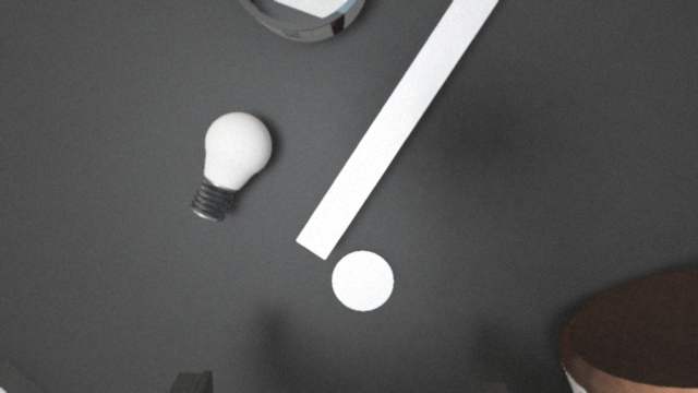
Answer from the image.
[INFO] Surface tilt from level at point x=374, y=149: 0 degrees
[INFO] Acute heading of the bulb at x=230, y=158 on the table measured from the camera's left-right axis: 63 degrees
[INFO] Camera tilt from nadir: 7 degrees
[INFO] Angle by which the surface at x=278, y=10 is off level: 0 degrees
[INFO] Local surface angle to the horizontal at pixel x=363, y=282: 0 degrees
